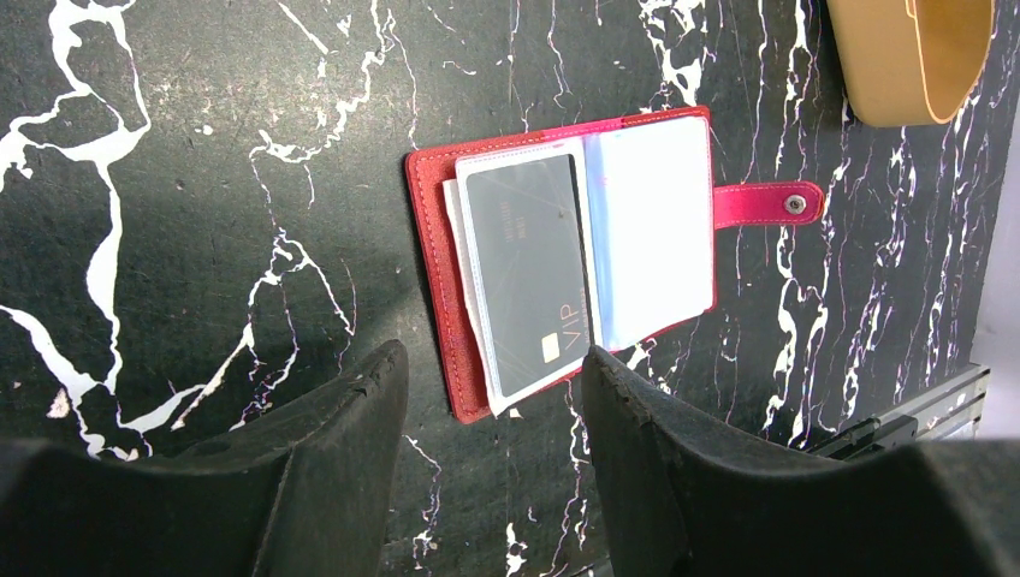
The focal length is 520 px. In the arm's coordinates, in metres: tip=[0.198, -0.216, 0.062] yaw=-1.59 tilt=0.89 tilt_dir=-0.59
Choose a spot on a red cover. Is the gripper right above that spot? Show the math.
Red cover: pixel (745, 203)
Spot straight below the gripper: (420, 324)
Error right in the image ~ 0.172 m
Error up in the image ~ 0.044 m
Image right, in the arm's axes = (cos(yaw), sin(yaw)) = (cos(-1.59), sin(-1.59)) = (-0.019, -1.000)
Image up, in the arm's axes = (-sin(yaw), cos(yaw)) = (1.000, -0.019)
Move = error right * image right + error up * image up = 0.172 * (-0.019, -1.000) + 0.044 * (1.000, -0.019) = (0.041, -0.173) m
Target = tip + move = (0.198, -0.216) + (0.041, -0.173) = (0.239, -0.389) m
Length of the move = sqrt(0.041**2 + (-0.173)**2) = 0.178 m
Lined up (within 0.02 m)? 0.178 >= 0.02, so no
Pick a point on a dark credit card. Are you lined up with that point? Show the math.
Dark credit card: pixel (522, 195)
Spot straight below the gripper: (420, 324)
Error right in the image ~ 0.037 m
Error up in the image ~ 0.047 m
Image right, in the arm's axes = (cos(yaw), sin(yaw)) = (cos(-1.59), sin(-1.59)) = (-0.019, -1.000)
Image up, in the arm's axes = (-sin(yaw), cos(yaw)) = (1.000, -0.019)
Move = error right * image right + error up * image up = 0.037 * (-0.019, -1.000) + 0.047 * (1.000, -0.019) = (0.046, -0.038) m
Target = tip + move = (0.198, -0.216) + (0.046, -0.038) = (0.244, -0.254) m
Length of the move = sqrt(0.046**2 + (-0.038)**2) = 0.060 m
Lined up (within 0.02 m)? 0.060 >= 0.02, so no
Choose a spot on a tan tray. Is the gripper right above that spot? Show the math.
Tan tray: pixel (912, 42)
Spot straight below the gripper: (420, 324)
Error right in the image ~ 0.261 m
Error up in the image ~ 0.129 m
Image right, in the arm's axes = (cos(yaw), sin(yaw)) = (cos(-1.59), sin(-1.59)) = (-0.019, -1.000)
Image up, in the arm's axes = (-sin(yaw), cos(yaw)) = (1.000, -0.019)
Move = error right * image right + error up * image up = 0.261 * (-0.019, -1.000) + 0.129 * (1.000, -0.019) = (0.124, -0.263) m
Target = tip + move = (0.198, -0.216) + (0.124, -0.263) = (0.322, -0.479) m
Length of the move = sqrt(0.124**2 + (-0.263)**2) = 0.291 m
Lined up (within 0.02 m)? 0.291 >= 0.02, so no
